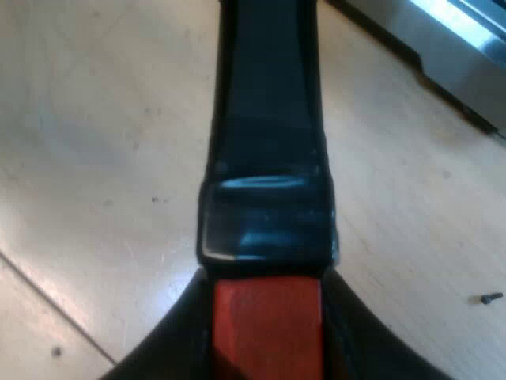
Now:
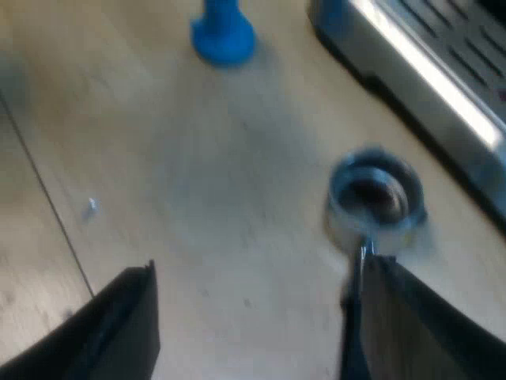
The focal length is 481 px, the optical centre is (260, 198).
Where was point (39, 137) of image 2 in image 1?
out of view
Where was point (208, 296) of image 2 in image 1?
[120, 220]
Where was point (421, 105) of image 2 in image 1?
out of view
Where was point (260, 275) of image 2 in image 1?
[167, 183]
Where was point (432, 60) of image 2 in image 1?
out of view
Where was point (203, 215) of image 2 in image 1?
[87, 138]
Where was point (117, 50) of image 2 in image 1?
out of view
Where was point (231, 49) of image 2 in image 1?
out of view
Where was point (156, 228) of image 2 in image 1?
[40, 167]
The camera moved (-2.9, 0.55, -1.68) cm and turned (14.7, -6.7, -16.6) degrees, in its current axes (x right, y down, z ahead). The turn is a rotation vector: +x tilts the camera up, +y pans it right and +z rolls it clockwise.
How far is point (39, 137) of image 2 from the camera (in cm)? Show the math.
In image 1: out of view, so can't triangulate
Estimated depth ≈ 35.7 cm
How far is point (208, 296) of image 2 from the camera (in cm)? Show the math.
In image 1: (120, 220)
Lens distortion: small
With the camera's turn undone = (120, 220) rotated by (-14.7, 6.7, 16.6) degrees = (157, 310)
Shift in x = 157 - 208 = -51 px
Pixels from centre = 157 - 260 = -103 px
Depth = (focal length × move right - pixels from centre × move ahead) / shift = (481 × (-2.9) - (-103) × (-1.68)) / (-51) = (-1394.9 - 173.04) / (-51) = -1567.94 / (-51) = 30.7 cm
